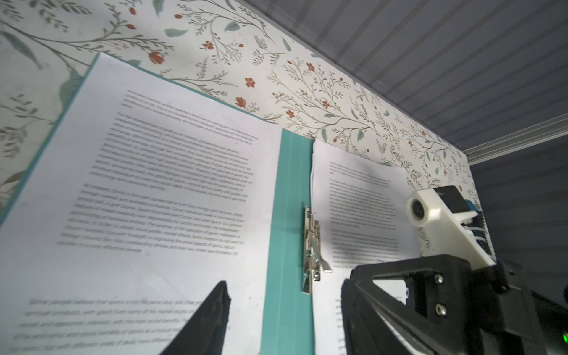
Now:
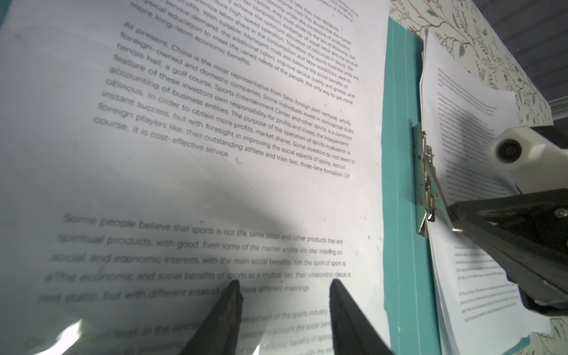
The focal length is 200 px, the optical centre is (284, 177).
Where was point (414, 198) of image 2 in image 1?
[301, 263]
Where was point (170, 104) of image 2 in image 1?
[106, 225]
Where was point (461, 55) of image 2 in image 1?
[359, 139]
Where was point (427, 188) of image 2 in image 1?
[310, 255]
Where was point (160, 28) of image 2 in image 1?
[106, 181]
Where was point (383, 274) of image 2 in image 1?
[262, 326]
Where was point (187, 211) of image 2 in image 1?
[107, 291]
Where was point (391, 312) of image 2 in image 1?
out of view
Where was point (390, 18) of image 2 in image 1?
[288, 131]
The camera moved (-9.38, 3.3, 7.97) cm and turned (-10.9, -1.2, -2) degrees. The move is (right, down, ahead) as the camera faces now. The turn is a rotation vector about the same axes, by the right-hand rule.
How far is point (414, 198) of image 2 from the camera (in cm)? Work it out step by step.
In image 1: (301, 263)
Lens distortion: small, but non-square pixels can throw off triangulation
Depth: about 17.5 cm
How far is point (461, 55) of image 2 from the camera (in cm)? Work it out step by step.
In image 1: (359, 139)
Lens distortion: small, but non-square pixels can throw off triangulation
Depth: about 28.6 cm
